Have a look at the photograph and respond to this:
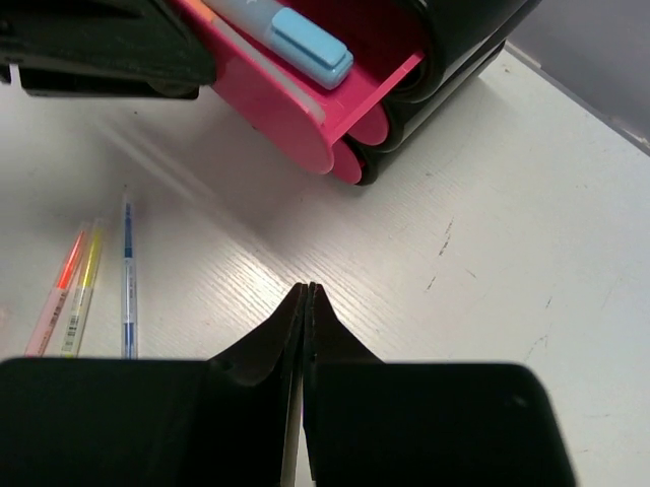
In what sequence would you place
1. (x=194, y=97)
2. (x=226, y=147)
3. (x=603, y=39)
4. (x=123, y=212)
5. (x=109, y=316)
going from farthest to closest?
(x=603, y=39) > (x=226, y=147) > (x=123, y=212) > (x=109, y=316) > (x=194, y=97)

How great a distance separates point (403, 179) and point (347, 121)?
0.630 feet

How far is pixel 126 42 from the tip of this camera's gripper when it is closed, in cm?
12.2

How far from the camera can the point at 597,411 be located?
1.083ft

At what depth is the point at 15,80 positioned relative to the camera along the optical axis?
0.326m

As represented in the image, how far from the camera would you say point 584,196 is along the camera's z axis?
385 millimetres

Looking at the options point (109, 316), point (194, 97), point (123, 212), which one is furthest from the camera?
point (123, 212)

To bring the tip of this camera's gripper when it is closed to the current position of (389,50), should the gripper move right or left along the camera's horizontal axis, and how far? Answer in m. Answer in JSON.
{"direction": "right", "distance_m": 0.041}

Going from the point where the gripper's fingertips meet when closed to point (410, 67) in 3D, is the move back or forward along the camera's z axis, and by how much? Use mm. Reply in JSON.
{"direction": "forward", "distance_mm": 39}

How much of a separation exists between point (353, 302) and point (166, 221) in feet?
0.535

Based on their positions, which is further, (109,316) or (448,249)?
(448,249)

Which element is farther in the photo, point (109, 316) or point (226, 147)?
point (226, 147)

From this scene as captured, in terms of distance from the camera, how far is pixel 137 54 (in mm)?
157

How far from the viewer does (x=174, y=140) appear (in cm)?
33.3

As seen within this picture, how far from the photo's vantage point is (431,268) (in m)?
0.339

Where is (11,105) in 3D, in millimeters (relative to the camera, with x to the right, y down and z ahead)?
(-255, -118, 320)

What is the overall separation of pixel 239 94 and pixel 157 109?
0.187 metres

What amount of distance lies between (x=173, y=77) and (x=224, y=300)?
17.8 cm

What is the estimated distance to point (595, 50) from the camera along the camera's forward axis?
394 mm

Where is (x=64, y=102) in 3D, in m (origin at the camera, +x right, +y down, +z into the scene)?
(-0.217, -0.122, 0.327)

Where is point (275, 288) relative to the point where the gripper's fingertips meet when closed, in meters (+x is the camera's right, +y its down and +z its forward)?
(-0.033, 0.014, 0.165)

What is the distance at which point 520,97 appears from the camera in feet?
1.325

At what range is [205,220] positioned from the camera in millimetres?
319

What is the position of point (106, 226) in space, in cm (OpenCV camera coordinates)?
(-17.0, -1.8, 30.6)

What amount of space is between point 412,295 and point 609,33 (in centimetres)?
31.9

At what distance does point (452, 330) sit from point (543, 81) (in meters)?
0.288

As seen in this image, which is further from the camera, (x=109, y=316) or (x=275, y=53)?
(x=109, y=316)
